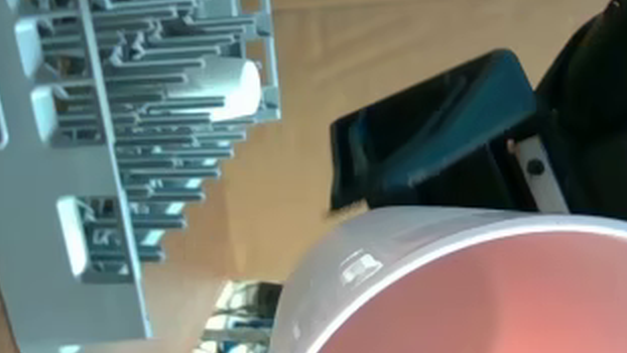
distance camera to the spot at pixel (210,271) (mm):
898
estimated 3D distance, the spot at pixel (164,21) to the spot at pixel (9,23) (mm):
368
more remote of the spot at pixel (507,311) and the spot at pixel (617,120):
spot at pixel (617,120)
d(the spot at pixel (57,77), the spot at pixel (210,271)) (mm):
556
closest between the spot at pixel (9,23) and the spot at pixel (164,21):
spot at pixel (9,23)
